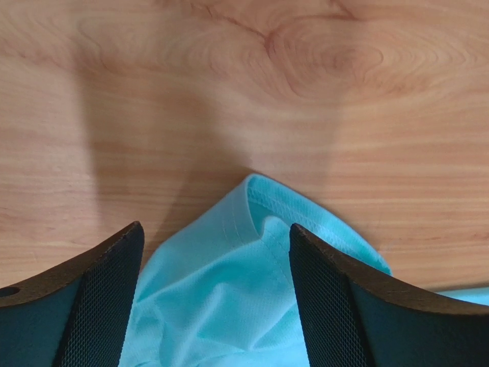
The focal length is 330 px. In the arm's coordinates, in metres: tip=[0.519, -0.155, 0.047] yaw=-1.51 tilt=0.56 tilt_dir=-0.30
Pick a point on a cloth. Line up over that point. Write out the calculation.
Cloth: pixel (214, 319)
Spot straight below the gripper: (204, 202)
Offset right in the image ≈ 0.003 m
Offset up in the image ≈ -0.067 m
Image right, in the arm's axes = (cos(yaw), sin(yaw)) = (cos(-1.51), sin(-1.51)) = (0.061, -0.998)
Image up, in the arm's axes = (-sin(yaw), cos(yaw)) = (0.998, 0.061)
Move = offset right × image right + offset up × image up = 0.003 × (0.061, -0.998) + (-0.067) × (0.998, 0.061) = (-0.067, -0.007) m
Goal = tip + move = (0.519, -0.155) + (-0.067, -0.007) = (0.452, -0.162) m
Distance to move = √((-0.067)² + (-0.007)²) = 0.067 m
Lined up already (within 0.02 m)? 0.067 ≥ 0.02, so no
